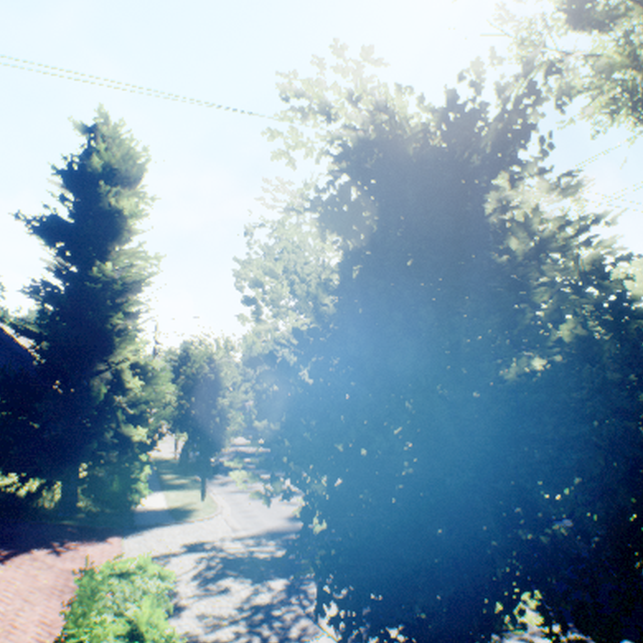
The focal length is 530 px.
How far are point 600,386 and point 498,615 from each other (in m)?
1.96

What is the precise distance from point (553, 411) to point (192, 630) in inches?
341

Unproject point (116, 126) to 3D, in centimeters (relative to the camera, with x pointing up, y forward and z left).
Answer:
(738, 1909, 773)

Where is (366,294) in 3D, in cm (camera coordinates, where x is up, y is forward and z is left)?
(21, 394, -33)

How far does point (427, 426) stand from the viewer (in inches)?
167

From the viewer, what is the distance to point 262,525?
18.2 m

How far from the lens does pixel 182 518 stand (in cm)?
1836

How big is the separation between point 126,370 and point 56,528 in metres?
5.09

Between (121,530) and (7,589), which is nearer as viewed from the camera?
(7,589)

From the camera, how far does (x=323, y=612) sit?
3.78m

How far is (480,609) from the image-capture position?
4.03 meters

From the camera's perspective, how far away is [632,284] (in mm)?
3379

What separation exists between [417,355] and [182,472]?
28.3 m

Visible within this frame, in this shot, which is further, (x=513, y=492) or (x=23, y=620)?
(x=23, y=620)

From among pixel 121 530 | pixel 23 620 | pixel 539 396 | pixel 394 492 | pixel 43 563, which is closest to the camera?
pixel 539 396

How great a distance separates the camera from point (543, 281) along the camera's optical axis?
4.87 metres

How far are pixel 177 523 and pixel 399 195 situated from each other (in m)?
16.6

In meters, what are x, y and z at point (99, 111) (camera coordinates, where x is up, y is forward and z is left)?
(8.09, 19.41, 8.51)

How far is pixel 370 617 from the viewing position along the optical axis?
4.51 meters

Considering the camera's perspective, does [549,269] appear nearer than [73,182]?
Yes

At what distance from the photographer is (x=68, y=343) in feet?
58.1

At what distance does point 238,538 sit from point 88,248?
35.8 feet

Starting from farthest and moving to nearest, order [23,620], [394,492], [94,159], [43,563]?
[94,159] → [43,563] → [23,620] → [394,492]
